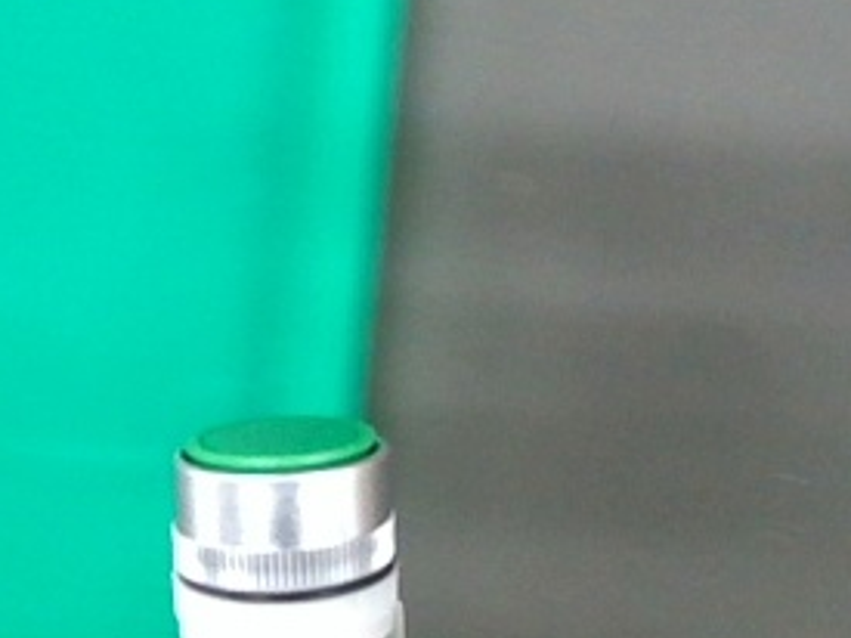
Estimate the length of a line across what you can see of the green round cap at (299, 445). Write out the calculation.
Real size ≈ 2.5 cm
Edge pixels: (187, 445), (379, 445)
Apparent size = 379 − 187 = 192 px
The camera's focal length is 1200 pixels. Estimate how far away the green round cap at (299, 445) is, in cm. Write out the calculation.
Depth = focal length × real size ÷ apparent size = 1200 × 2.5 ÷ 192 = 15.6 cm
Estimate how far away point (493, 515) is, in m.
0.388
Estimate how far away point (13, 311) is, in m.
0.363
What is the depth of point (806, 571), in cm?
39.4
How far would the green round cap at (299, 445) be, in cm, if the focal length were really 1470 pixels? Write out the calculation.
Depth = focal length × real size ÷ apparent size = 1470 × 2.5 ÷ 192 = 19.1 cm
